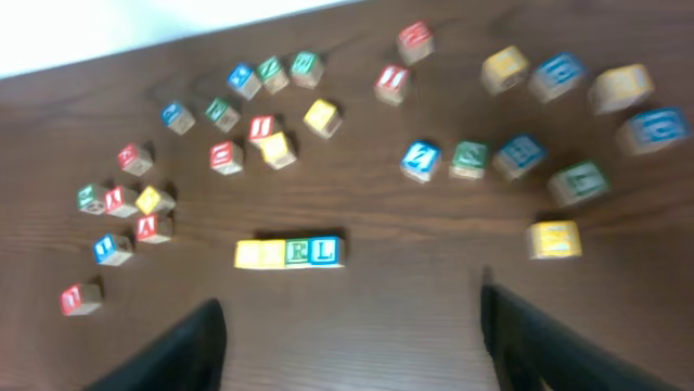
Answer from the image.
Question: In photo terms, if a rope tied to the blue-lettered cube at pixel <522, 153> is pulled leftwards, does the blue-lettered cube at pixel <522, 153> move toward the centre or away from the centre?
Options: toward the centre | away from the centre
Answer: toward the centre

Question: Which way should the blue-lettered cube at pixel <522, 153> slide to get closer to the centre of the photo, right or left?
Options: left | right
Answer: left

